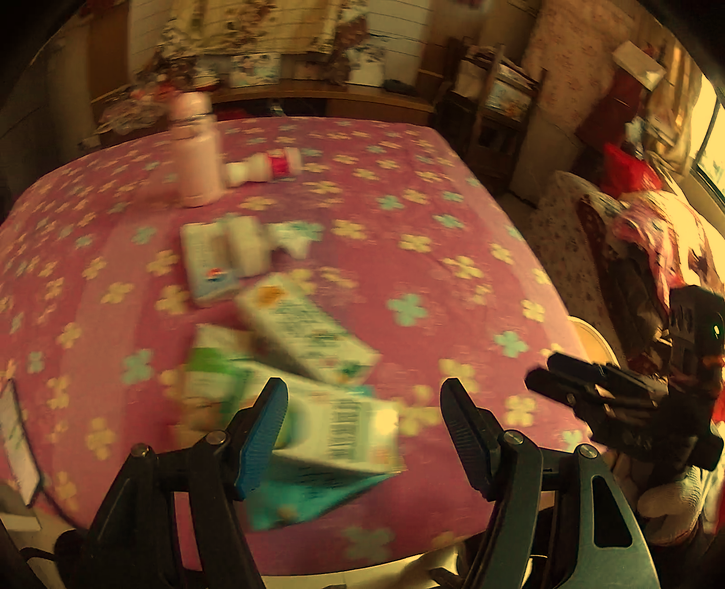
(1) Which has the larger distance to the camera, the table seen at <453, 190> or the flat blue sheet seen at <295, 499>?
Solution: the table
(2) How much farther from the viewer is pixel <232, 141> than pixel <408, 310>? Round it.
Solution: approximately 7 inches
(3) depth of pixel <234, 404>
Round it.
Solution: approximately 6 inches
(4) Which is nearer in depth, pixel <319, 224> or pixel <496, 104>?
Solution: pixel <319, 224>
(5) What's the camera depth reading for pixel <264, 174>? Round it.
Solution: approximately 14 inches
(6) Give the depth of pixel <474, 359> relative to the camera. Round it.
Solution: approximately 11 inches
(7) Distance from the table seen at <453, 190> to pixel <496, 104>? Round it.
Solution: approximately 46 inches
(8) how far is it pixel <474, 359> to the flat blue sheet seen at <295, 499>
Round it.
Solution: approximately 8 inches
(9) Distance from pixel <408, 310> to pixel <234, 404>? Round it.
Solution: approximately 8 inches
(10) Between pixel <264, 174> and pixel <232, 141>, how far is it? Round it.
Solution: approximately 9 inches
